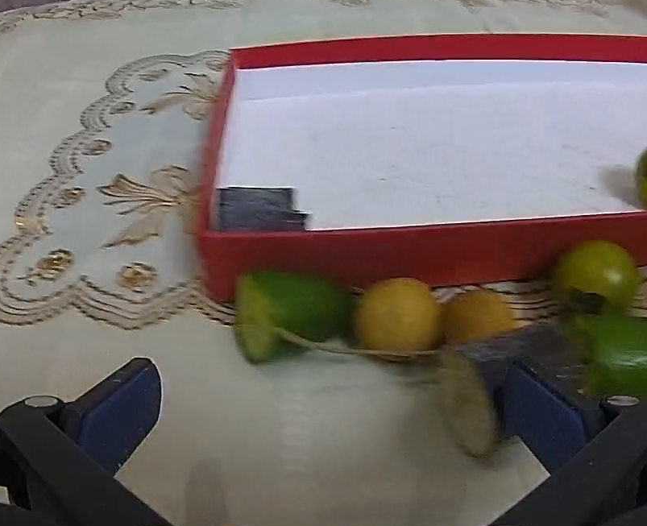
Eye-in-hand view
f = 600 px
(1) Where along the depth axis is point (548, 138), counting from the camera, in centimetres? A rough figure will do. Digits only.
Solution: 32
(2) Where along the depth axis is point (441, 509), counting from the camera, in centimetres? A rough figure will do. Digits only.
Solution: 16
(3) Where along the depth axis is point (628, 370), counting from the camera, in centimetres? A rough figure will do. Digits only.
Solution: 17
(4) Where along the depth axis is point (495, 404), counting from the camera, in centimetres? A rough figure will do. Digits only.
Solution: 15
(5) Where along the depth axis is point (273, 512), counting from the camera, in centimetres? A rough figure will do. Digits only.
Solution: 17
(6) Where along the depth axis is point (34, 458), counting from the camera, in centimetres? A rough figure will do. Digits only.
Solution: 8
